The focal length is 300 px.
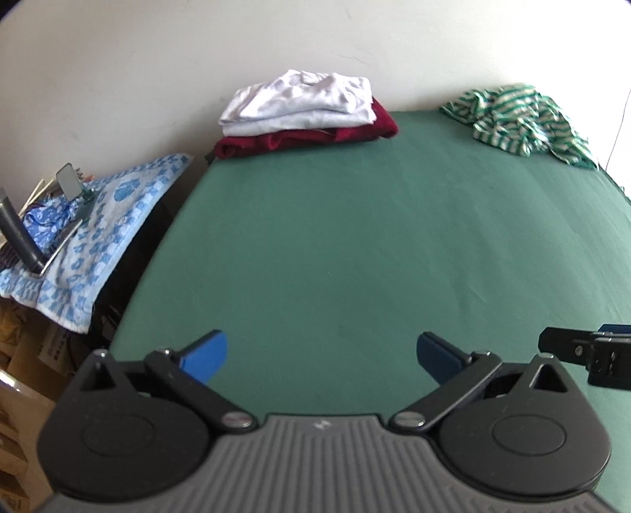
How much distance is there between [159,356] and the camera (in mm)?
84

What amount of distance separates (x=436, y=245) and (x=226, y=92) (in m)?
0.547

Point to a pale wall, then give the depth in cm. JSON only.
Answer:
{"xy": [197, 59], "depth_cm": 48.0}

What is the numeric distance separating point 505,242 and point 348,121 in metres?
0.288

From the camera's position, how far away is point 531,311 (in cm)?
22.2

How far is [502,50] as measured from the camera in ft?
1.366

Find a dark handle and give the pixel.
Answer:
(20, 237)

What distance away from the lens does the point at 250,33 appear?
0.447 m

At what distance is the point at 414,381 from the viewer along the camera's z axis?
20.4cm

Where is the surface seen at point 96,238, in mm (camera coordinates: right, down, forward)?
(-420, -44, 422)

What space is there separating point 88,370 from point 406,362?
0.208 metres

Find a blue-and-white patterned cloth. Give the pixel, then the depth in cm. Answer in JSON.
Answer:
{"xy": [99, 237], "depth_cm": 42.5}

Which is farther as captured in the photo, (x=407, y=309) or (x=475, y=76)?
(x=475, y=76)

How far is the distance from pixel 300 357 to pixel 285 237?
146 mm

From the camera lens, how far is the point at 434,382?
0.201 m

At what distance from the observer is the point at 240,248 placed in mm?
325

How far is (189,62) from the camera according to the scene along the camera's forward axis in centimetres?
48.3

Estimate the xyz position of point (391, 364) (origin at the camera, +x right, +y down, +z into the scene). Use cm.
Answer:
(5.2, 7.9, 21.7)

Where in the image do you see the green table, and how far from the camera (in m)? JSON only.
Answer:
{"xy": [355, 245], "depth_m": 0.308}

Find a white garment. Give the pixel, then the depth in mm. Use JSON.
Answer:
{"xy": [300, 103], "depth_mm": 403}

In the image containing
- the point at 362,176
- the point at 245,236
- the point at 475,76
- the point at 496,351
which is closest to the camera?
the point at 496,351

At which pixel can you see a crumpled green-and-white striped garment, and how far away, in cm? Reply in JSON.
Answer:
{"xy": [525, 118], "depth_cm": 41.1}

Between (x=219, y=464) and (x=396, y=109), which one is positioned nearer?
(x=219, y=464)
